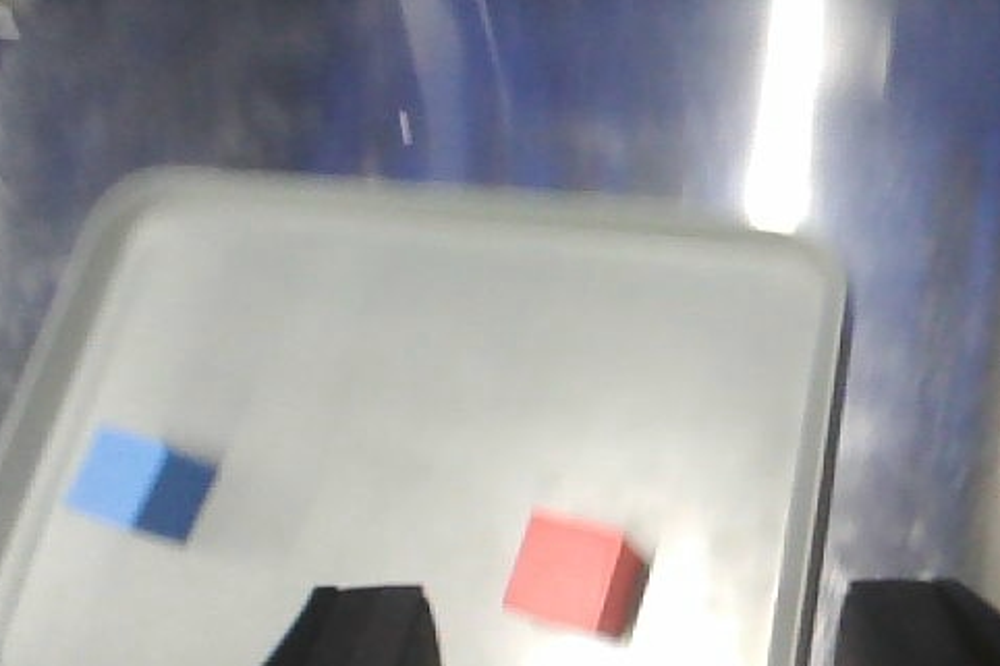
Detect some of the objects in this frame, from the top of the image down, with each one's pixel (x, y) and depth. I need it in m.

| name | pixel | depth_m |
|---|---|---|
| blue cube | [129, 480] | 0.393 |
| red cube | [573, 573] | 0.343 |

